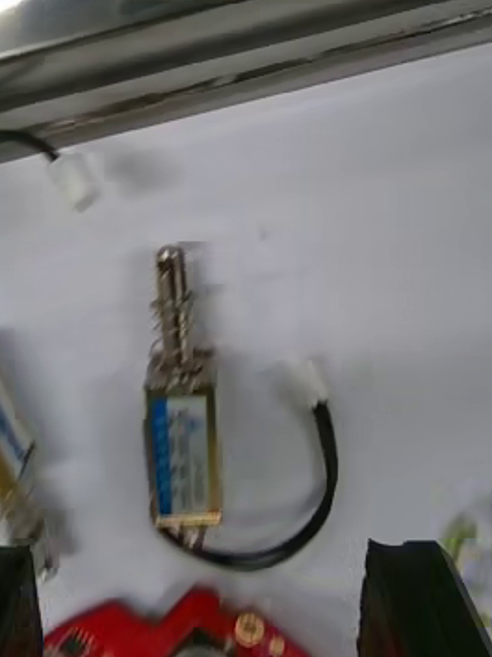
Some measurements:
Q: I want to know how far the point at (x=422, y=279) is from the camera.
[a] 239 mm
[b] 149 mm
[c] 58 mm
[d] 93 mm
A: b
Q: How far off is the point at (x=489, y=446) from whoever took this picture?
[a] 80 mm
[b] 163 mm
A: b
Q: I'd like the distance from the camera to the point at (x=375, y=15).
[a] 121 mm
[b] 55 mm
[c] 580 mm
[d] 265 mm
A: a
Q: The point at (x=489, y=626) — depth?
[a] 99 mm
[b] 325 mm
[c] 179 mm
[d] 589 mm
A: c
Q: Estimate depth: the point at (x=470, y=440).
[a] 38 mm
[b] 162 mm
[c] 79 mm
[d] 19 mm
A: b
